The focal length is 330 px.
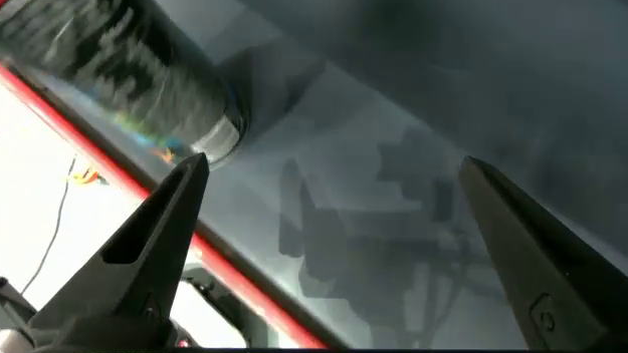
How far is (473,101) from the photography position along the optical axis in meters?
0.231

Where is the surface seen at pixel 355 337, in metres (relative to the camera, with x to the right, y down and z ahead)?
(0.025, 0.097, 0.196)

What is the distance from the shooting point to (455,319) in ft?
0.637

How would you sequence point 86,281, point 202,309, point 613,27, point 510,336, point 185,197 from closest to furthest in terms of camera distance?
point 86,281 → point 185,197 → point 510,336 → point 613,27 → point 202,309

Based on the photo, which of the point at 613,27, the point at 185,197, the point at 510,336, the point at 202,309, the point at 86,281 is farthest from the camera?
the point at 202,309

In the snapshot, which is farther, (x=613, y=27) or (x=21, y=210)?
(x=21, y=210)

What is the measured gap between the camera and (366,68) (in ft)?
0.795

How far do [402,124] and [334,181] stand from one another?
0.063 metres

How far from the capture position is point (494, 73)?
236 millimetres

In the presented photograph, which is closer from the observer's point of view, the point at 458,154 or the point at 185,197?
the point at 185,197

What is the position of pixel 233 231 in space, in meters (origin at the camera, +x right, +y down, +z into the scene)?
(-0.053, 0.036, 0.215)

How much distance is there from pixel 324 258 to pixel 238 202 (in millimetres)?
68

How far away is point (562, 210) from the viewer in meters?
0.207

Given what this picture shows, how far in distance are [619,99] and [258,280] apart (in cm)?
27.4

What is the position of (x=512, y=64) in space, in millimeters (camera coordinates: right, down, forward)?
(145, -82, 238)

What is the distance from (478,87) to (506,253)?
0.570 ft

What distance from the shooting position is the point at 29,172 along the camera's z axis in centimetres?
125.9

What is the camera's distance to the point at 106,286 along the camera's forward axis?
70 mm

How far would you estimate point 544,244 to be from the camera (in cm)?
8.4

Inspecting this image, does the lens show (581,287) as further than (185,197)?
No

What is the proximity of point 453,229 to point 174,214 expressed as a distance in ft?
0.570

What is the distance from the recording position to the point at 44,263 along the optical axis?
119.8 centimetres

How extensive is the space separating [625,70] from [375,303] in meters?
0.241
